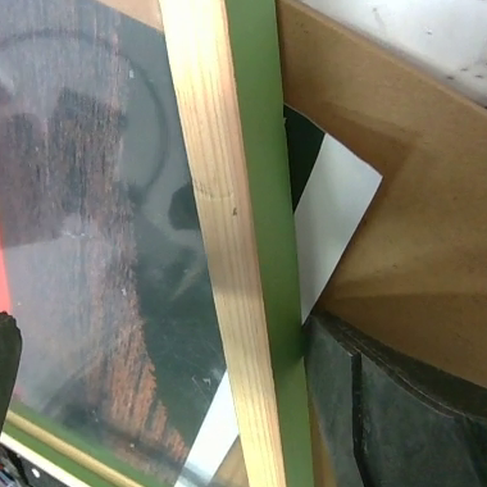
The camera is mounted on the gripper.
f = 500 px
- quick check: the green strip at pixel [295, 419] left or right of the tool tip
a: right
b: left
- a
